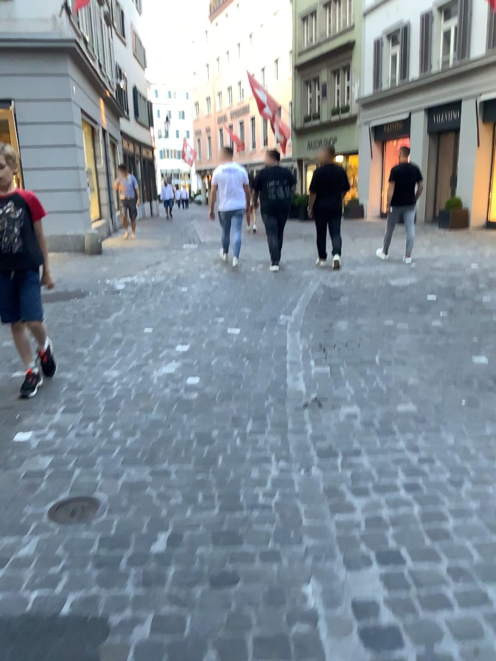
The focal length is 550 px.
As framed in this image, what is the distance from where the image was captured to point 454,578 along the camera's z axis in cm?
169

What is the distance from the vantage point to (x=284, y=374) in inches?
145

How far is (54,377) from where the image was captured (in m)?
3.57

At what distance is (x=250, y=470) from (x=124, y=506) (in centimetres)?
57

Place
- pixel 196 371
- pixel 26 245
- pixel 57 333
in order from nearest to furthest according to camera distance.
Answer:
pixel 26 245
pixel 196 371
pixel 57 333

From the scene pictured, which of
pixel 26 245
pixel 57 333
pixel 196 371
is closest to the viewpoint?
pixel 26 245

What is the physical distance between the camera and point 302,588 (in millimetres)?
1675

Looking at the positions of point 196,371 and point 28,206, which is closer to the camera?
point 28,206

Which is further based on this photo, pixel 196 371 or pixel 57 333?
pixel 57 333

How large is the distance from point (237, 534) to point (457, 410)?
5.08ft

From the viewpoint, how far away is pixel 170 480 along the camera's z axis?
7.53 feet

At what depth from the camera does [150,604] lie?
5.27ft

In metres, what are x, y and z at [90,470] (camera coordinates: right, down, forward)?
(-0.68, 0.64, 2.38)

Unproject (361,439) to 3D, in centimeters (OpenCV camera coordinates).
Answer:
(56, 56, 267)

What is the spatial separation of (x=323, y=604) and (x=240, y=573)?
0.28 meters

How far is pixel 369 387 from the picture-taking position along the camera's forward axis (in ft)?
11.0

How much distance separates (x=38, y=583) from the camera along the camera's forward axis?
5.54 ft

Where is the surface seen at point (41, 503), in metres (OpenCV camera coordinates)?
(-0.80, 0.70, 2.13)

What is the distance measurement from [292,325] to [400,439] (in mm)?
2379

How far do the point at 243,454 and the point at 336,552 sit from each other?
787 millimetres

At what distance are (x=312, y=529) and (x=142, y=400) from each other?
1.51m

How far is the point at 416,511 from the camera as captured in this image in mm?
2049
